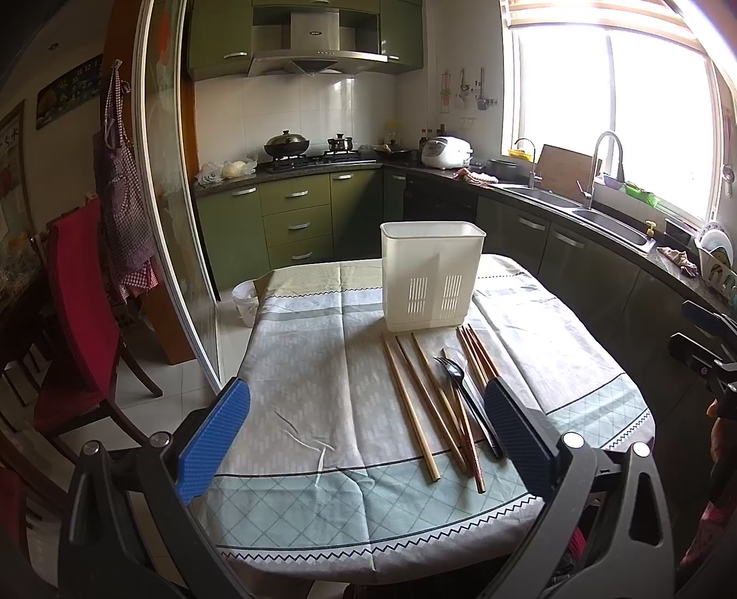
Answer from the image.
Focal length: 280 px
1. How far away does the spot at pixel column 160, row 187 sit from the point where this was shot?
Seen from the camera, the spot at pixel column 160, row 187 lies at a depth of 781 millimetres.
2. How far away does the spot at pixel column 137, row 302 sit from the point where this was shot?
Seen from the camera, the spot at pixel column 137, row 302 lies at a depth of 1538 millimetres.
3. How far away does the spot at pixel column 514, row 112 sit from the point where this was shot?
Seen from the camera, the spot at pixel column 514, row 112 lies at a depth of 1379 millimetres.
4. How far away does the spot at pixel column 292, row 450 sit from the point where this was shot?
Seen from the camera, the spot at pixel column 292, row 450 lies at a depth of 274 millimetres.
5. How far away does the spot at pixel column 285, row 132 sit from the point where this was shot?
Seen from the camera, the spot at pixel column 285, row 132 lies at a depth of 1677 millimetres.
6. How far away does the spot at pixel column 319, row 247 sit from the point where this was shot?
Seen from the camera, the spot at pixel column 319, row 247 lies at a depth of 1976 millimetres.
